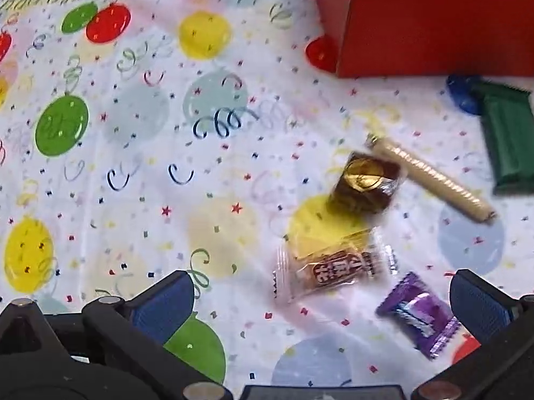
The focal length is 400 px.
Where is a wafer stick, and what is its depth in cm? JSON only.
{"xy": [434, 177], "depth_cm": 22.8}
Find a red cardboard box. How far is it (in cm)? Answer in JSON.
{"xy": [482, 14], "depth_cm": 22.4}
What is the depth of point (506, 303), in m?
0.10
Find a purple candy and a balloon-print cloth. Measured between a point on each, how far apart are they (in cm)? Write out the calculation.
Purple candy: pixel (418, 313), depth ≈ 18.8 cm
Balloon-print cloth: pixel (123, 120), depth ≈ 23.4 cm
Gap across the image ≈ 20.4 cm
Depth gap = 23.4 - 18.8 = 4.6 cm
Total distance = sqrt(gap across the image^2 + depth gap^2) = sqrt(20.4^2 + 4.6^2) = 20.9 cm
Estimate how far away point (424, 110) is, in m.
0.26
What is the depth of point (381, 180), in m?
0.20
